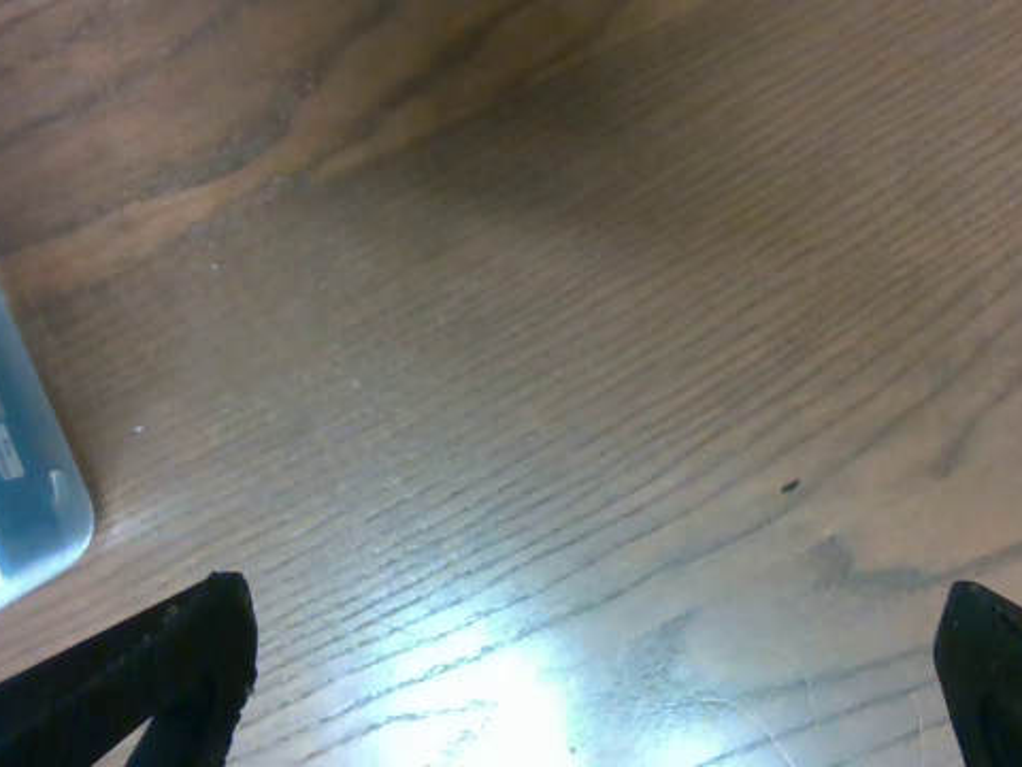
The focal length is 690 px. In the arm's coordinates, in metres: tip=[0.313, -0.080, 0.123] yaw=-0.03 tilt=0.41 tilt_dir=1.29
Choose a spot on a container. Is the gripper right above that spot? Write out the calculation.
Container: pixel (7, 512)
Where the gripper would land: (552, 473)
Gap right in the picture ≈ -0.149 m
Gap up in the picture ≈ -0.004 m
Picture right, in the arm's axes = (cos(yaw), sin(yaw)) = (cos(-0.03), sin(-0.03)) = (1.000, -0.030)
Picture up, in the arm's axes = (-sin(yaw), cos(yaw)) = (0.030, 1.000)
Move = gap right · picture right + gap up · picture up = -0.149 · (1.000, -0.030) + (-0.004) · (0.030, 1.000) = (-0.149, 0.000) m
Target = tip + move = (0.313, -0.080) + (-0.149, 0.000) = (0.164, -0.080) m
Length of the move = √((-0.149)² + 0.000²) = 0.149 m
Lined up (within 0.02 m)? 0.149 ≥ 0.02, so no
